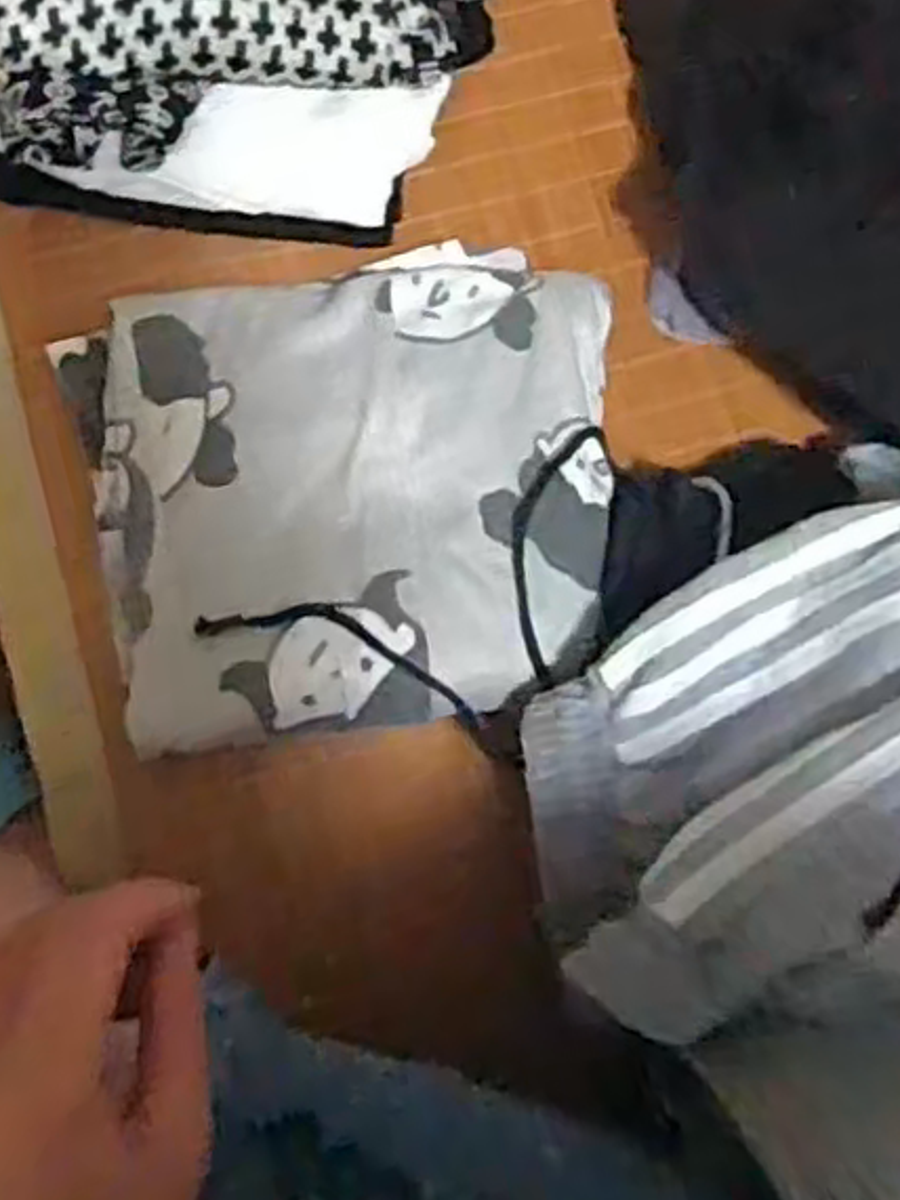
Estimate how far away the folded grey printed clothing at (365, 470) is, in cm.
58.7
